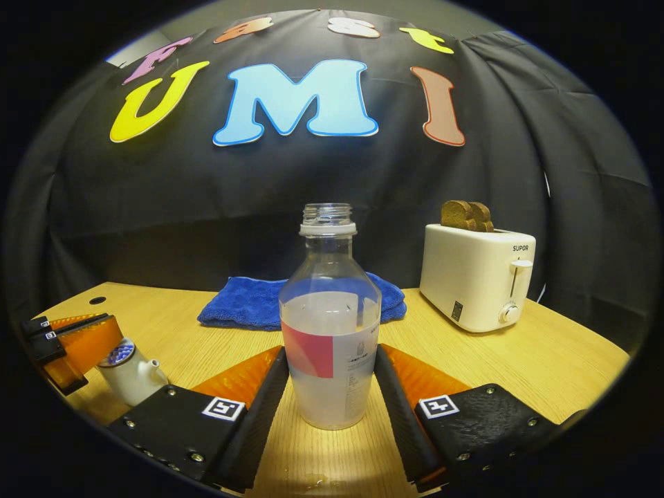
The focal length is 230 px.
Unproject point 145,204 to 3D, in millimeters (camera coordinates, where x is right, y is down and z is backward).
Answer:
(-441, -125, -368)

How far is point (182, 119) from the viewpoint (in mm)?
342

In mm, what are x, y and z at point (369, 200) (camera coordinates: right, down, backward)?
(79, -114, -444)

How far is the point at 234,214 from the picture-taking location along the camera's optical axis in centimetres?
41.1

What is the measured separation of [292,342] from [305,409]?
75mm

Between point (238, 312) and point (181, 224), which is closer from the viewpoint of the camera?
point (238, 312)

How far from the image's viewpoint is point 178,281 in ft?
1.416

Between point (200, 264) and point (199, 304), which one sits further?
point (200, 264)

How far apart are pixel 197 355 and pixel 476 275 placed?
1.300 ft

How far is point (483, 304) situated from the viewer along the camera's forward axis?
0.796 ft

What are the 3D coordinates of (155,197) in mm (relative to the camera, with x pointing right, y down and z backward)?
(-404, -139, -370)

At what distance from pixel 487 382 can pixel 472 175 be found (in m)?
0.550

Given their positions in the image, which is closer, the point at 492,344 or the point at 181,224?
the point at 492,344

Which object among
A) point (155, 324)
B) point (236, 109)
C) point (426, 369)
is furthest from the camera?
point (236, 109)

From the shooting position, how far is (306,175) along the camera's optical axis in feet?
1.365

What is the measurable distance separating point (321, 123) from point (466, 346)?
530 mm

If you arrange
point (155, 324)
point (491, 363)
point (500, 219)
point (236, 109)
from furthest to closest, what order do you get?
point (500, 219), point (236, 109), point (155, 324), point (491, 363)

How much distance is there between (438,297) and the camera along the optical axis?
1.169 ft

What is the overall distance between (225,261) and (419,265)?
17.31 inches

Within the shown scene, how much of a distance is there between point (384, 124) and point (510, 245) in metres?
0.392

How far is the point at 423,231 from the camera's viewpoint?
0.476 meters

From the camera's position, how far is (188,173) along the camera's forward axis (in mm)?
375

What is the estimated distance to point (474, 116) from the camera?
1.467 ft
